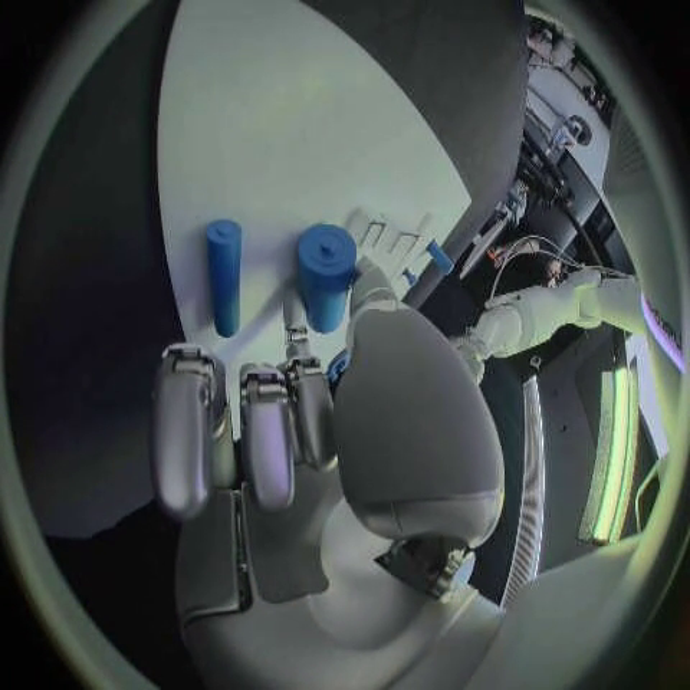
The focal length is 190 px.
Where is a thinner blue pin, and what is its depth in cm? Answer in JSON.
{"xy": [222, 272], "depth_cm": 6.7}
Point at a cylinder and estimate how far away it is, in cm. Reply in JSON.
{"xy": [327, 272], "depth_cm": 10.0}
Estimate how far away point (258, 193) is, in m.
0.069
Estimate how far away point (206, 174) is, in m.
0.050
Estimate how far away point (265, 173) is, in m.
0.065
